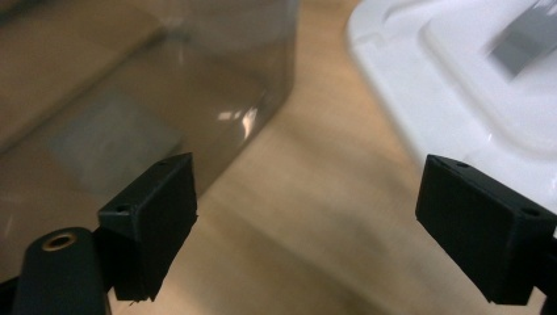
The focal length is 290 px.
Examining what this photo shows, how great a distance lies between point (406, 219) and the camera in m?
0.121

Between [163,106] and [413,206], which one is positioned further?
[163,106]

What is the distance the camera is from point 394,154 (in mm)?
136

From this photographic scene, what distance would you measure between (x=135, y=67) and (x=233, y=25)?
71mm

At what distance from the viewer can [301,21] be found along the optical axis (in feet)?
0.630

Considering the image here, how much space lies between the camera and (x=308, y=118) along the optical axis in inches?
6.00

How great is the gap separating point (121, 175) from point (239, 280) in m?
0.079

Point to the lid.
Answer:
[460, 84]

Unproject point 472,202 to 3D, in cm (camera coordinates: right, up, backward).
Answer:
(5.0, -1.2, -7.3)

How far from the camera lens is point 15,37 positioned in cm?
22.2

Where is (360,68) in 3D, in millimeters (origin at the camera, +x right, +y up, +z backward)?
(48, 51, -165)

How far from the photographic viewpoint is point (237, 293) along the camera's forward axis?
0.115 metres

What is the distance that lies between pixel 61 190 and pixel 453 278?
7.09 inches

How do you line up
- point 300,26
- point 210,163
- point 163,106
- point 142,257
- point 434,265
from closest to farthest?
point 142,257
point 434,265
point 210,163
point 163,106
point 300,26

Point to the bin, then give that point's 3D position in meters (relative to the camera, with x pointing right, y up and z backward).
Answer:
(132, 84), at (-0.093, 0.046, -0.181)

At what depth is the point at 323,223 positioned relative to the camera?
12.4 cm

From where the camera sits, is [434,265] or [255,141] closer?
[434,265]

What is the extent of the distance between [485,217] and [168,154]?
134 mm

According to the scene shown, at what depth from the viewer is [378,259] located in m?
0.115
